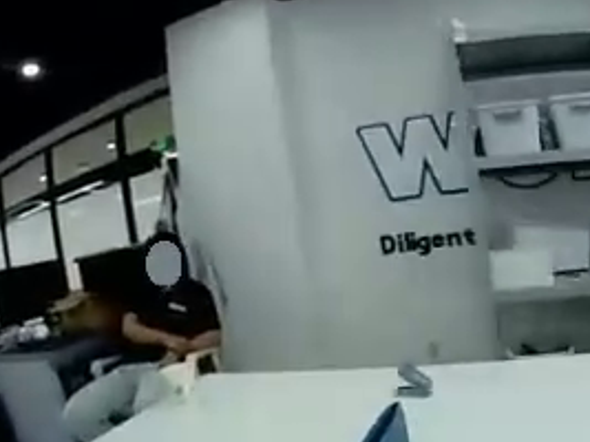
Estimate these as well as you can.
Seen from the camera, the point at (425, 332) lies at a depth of 2502 mm.
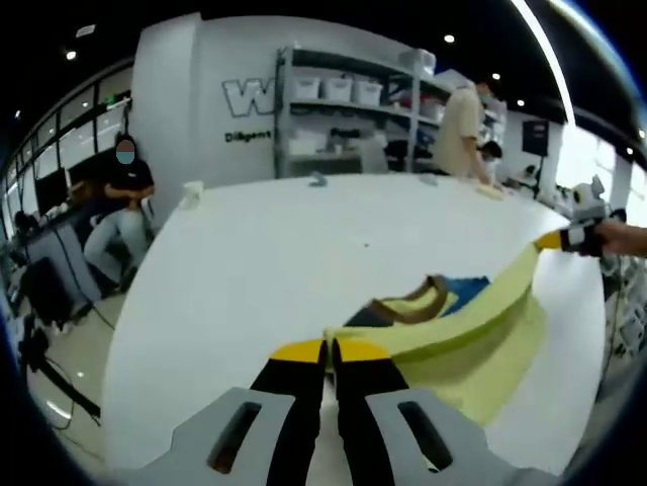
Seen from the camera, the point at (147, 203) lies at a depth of 1227 mm.
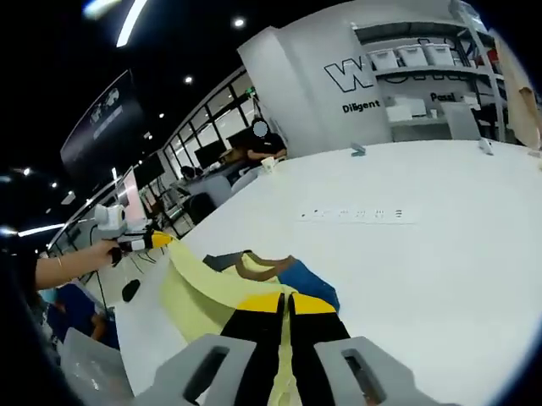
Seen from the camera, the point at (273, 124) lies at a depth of 2363 mm.
